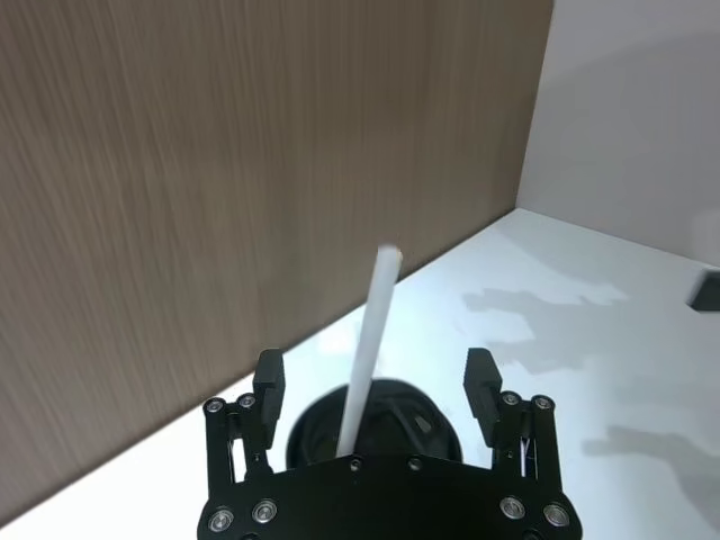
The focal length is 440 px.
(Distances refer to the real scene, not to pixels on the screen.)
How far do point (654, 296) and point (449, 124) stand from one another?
321mm

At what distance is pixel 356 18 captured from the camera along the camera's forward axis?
33.9 centimetres

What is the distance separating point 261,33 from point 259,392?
23.5cm

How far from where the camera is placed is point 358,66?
1.181ft

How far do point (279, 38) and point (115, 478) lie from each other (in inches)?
13.19

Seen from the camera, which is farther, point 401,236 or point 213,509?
point 401,236

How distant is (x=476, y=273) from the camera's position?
56.7 centimetres

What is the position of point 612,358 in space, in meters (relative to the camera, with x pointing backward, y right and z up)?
(-0.433, 0.250, -0.085)

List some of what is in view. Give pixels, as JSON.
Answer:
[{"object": "straw", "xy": [370, 326]}, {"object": "cup", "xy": [383, 417]}]

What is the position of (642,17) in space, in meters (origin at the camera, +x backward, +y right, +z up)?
(-0.530, 0.343, 0.308)

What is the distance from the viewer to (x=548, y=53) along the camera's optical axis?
617 millimetres

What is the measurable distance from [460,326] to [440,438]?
25.4cm

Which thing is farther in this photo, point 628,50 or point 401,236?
point 628,50

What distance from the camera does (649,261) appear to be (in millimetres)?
598

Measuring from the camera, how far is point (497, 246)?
2.066ft

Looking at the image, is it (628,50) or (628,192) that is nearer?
(628,50)

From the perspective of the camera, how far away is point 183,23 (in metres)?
0.248

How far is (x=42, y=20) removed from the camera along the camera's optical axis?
20.2cm
